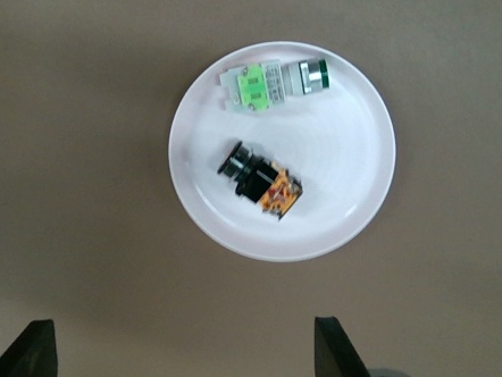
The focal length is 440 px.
What two moves in the plane normal to the approach direction would put the TCP in line with the orange switch near 259,182?
1) right 1.9 in and down 1.0 in
2) left 1.9 in and up 1.0 in
3) right 1.9 in and up 1.0 in
4) left 1.9 in and down 1.0 in
Answer:
3
What two moves in the plane normal to the approach direction would put the TCP in line with the pale round plate near 350,156?
1) left 4.9 in and up 1.8 in
2) right 4.9 in and down 1.8 in
3) right 4.9 in and up 1.8 in
4) left 4.9 in and down 1.8 in
Answer:
3
Report the distance the orange switch near 259,182 lies ahead of the fingertips along the gripper's heading.
1) 4.3 in
2) 7.7 in
3) 2.4 in
Answer:
2
How far should the end effector advance along its axis to be level with the pale round plate near 350,156?
1) 8.0 in
2) 14.8 in
Answer:
1
